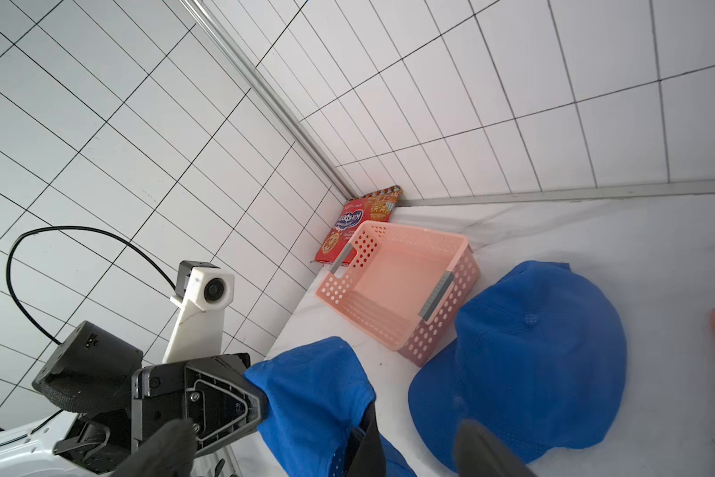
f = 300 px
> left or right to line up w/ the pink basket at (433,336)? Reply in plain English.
In this image, the pink basket at (433,336) sits on the gripper's right.
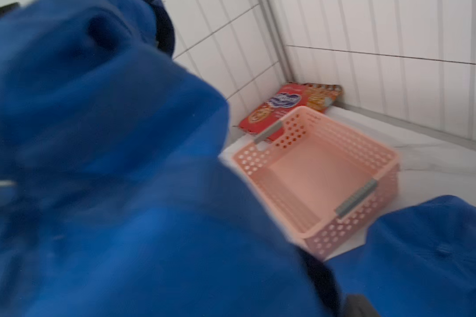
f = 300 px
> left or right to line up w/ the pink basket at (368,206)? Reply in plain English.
In this image, the pink basket at (368,206) sits on the gripper's right.
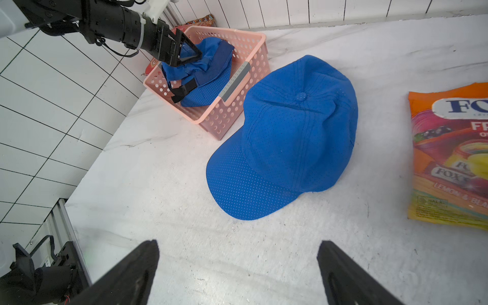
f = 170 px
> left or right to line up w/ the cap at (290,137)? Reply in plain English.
In this image, the cap at (290,137) sits on the gripper's right.
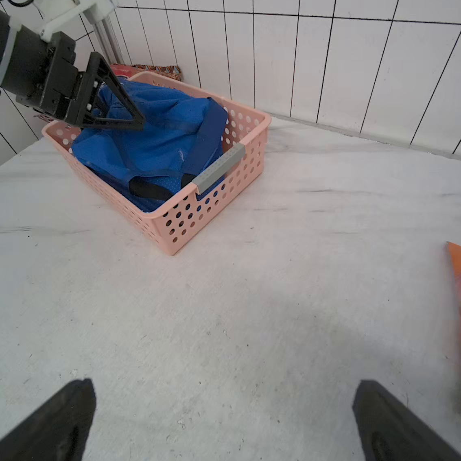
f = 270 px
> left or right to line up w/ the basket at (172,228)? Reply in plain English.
In this image, the basket at (172,228) sits on the gripper's left.
